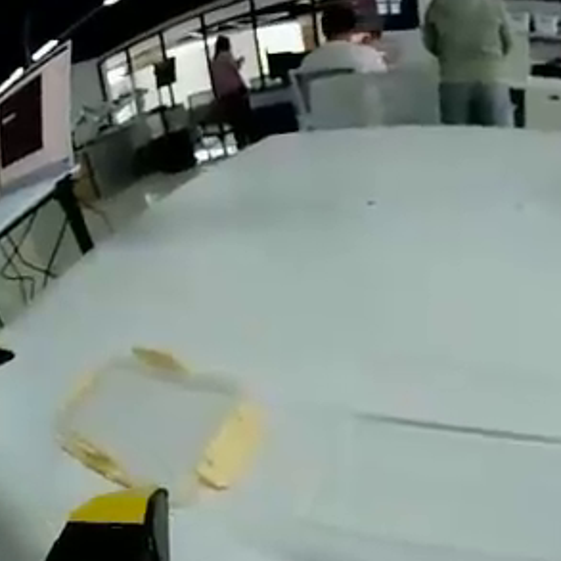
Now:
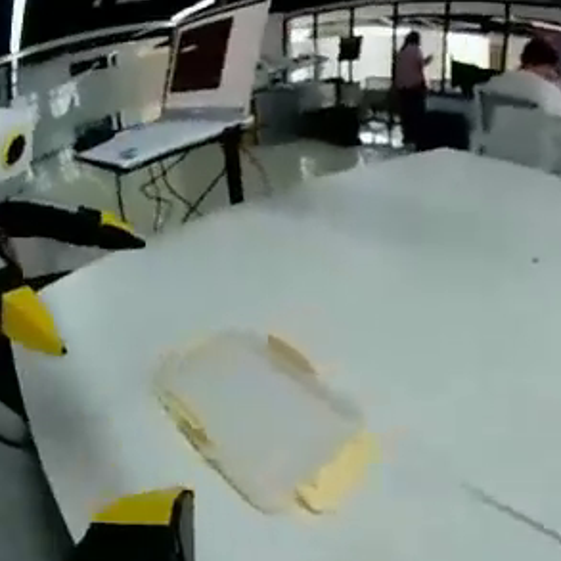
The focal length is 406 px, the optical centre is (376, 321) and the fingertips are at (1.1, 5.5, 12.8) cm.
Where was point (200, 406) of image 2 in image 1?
[97, 435]
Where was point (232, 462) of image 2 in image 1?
[135, 473]
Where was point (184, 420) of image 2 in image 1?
[86, 452]
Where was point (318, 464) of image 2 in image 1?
[208, 442]
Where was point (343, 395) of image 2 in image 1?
[213, 376]
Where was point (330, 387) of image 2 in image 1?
[199, 374]
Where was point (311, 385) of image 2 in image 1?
[187, 380]
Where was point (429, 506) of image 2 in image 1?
[325, 445]
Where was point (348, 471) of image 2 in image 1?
[239, 441]
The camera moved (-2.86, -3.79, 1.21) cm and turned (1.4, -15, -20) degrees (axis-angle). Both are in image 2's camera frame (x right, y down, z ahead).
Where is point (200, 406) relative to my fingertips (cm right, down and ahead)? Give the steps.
Match in image 1: (97, 435)
Lens distortion: too large to triangulate
Depth ≈ 30.2 cm
Right of the camera ≈ -14.3 cm
Down from the camera ≈ 6.9 cm
Offset = (right, down, depth) − fingertips = (-14.3, 6.9, 30.2) − (1.1, 5.5, 12.8) = (-15.4, 1.4, 17.4) cm
If I closed now, would that point be between the fingertips? no
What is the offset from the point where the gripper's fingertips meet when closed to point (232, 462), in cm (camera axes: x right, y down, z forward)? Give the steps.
Match in image 1: (135, 473)
Lens distortion: large, but it mostly cancels out here
Without the rotation = (135, 473) rotated by (-1.4, 15, 20) degrees = (226, 401)
Disparity in y = 401 − 462 = -61 px
Pixels from centre = 401 − 321 = 80 px
Depth = (focal length × move down − pixels from centre × move ahead) / disparity = (406 × (-3.79) − 80 × 1.21) / (-61) = (-1538.74 − 96.8) / (-61) = -1635.54 / (-61) = 26.8 cm
Right of the camera ≈ -10.4 cm
Down from the camera ≈ 10.2 cm
Offset = (right, down, depth) − fingertips = (-10.4, 10.2, 26.8) − (1.1, 5.5, 12.8) = (-11.5, 4.7, 14.0) cm
If I closed now, would that point be between the fingertips? no
